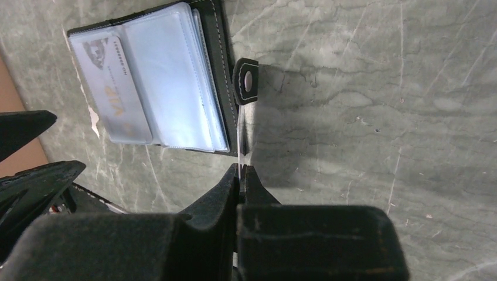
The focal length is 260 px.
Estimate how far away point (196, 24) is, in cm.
14.8
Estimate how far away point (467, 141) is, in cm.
11.4
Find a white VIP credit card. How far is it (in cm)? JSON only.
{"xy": [97, 48], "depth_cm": 19.6}
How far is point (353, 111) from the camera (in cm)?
13.4
